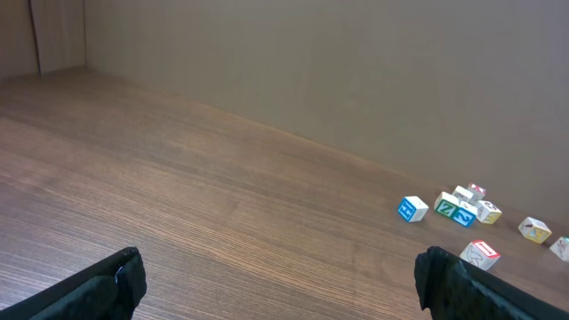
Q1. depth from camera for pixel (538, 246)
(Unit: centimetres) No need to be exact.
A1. about 51 centimeters

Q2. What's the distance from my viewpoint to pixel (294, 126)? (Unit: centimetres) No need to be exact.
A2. about 64 centimeters

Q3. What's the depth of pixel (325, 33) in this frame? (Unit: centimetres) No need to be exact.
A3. about 54 centimeters

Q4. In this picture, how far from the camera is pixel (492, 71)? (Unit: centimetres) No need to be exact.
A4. about 52 centimeters

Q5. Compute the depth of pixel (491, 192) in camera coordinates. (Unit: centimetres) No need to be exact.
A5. about 62 centimeters

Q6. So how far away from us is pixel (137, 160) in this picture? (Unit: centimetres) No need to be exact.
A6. about 41 centimeters

